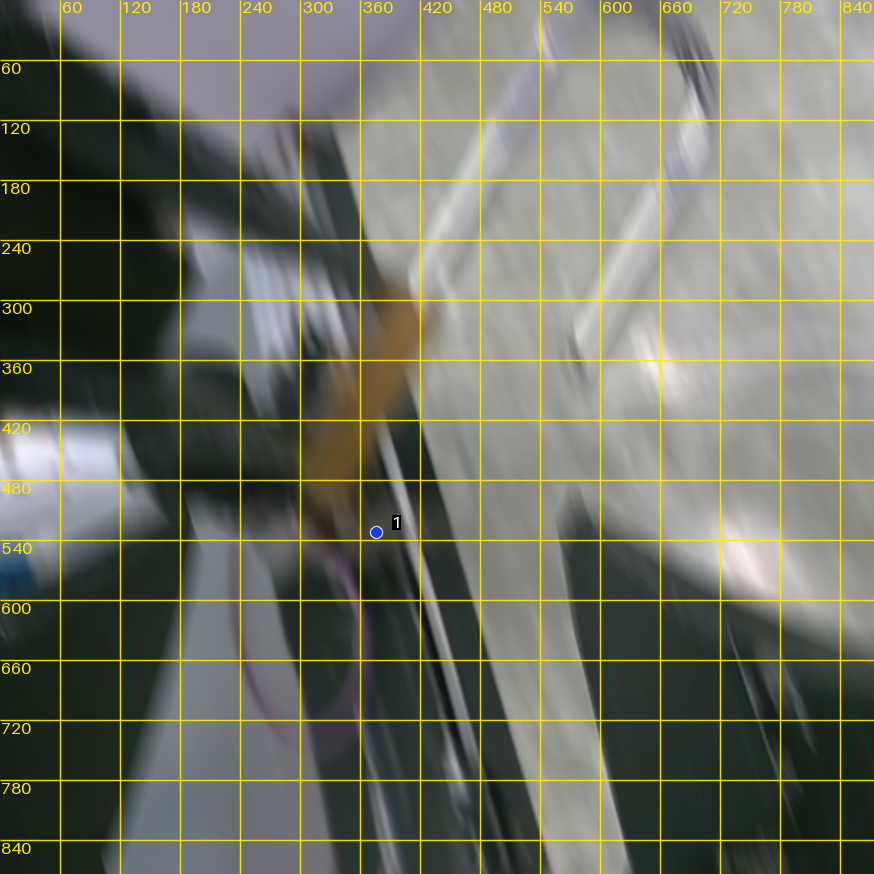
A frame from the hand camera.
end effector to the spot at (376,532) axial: 7 inches
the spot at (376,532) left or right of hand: left
